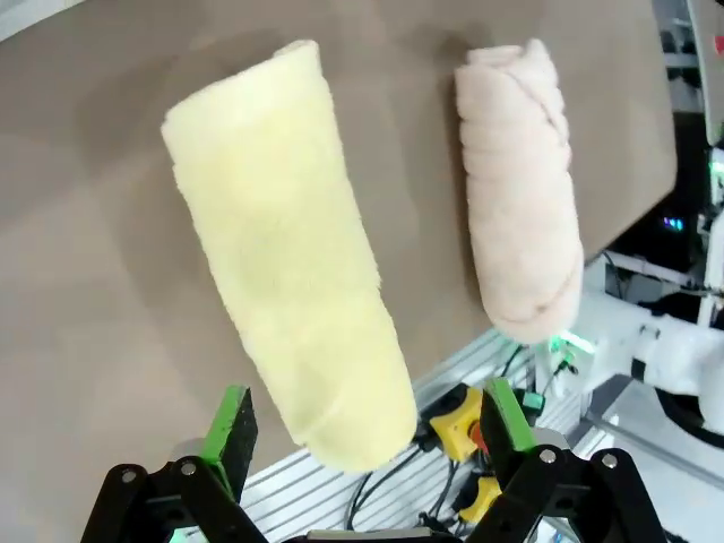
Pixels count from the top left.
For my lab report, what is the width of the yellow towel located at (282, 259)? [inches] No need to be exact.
3 in
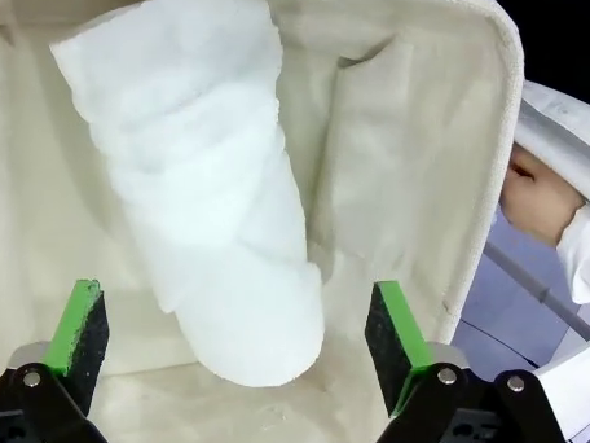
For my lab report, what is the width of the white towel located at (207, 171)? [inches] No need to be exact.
3 in
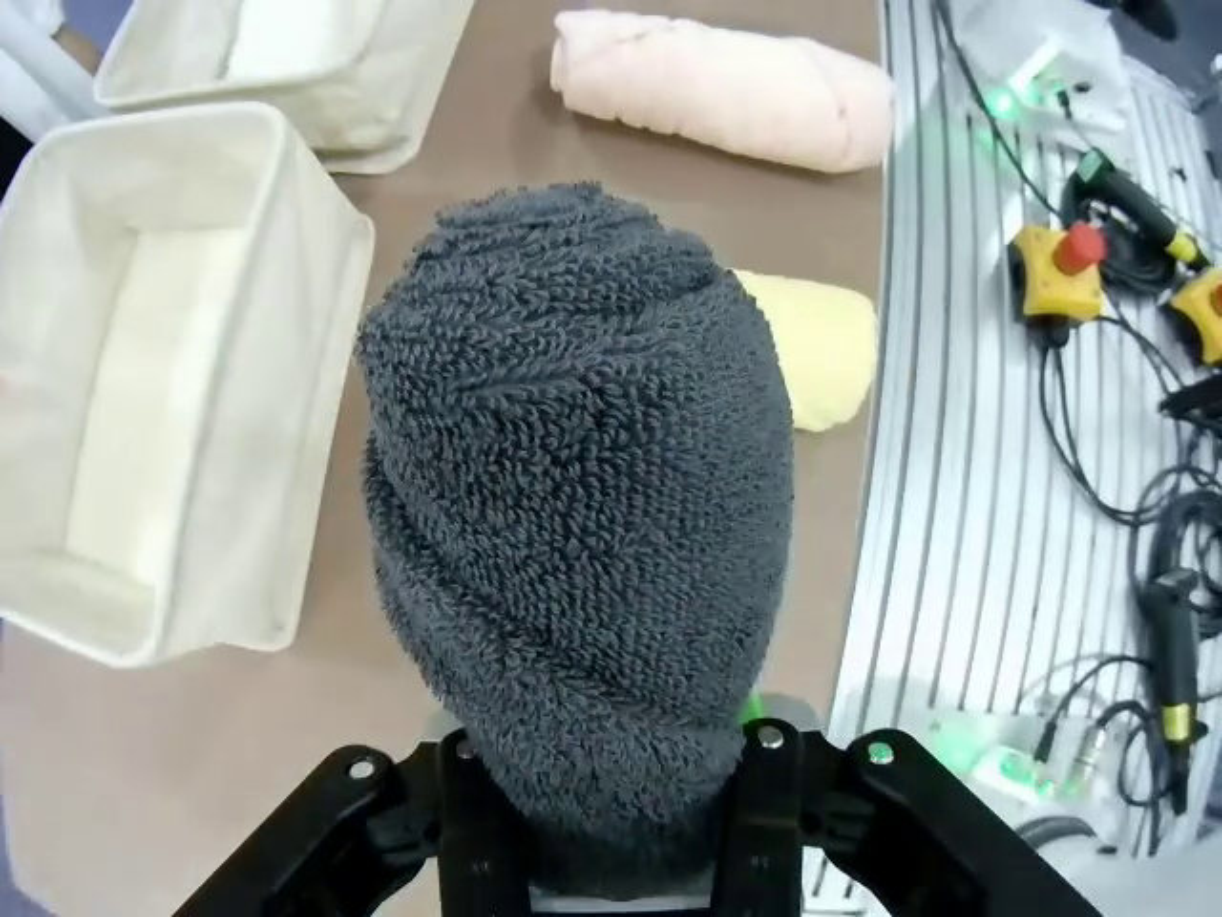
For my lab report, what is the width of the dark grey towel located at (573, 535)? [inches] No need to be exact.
2 in
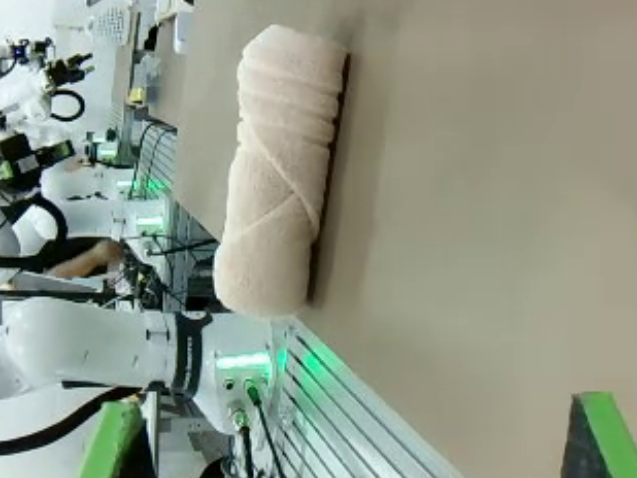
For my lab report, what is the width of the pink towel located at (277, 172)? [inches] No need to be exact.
3 in
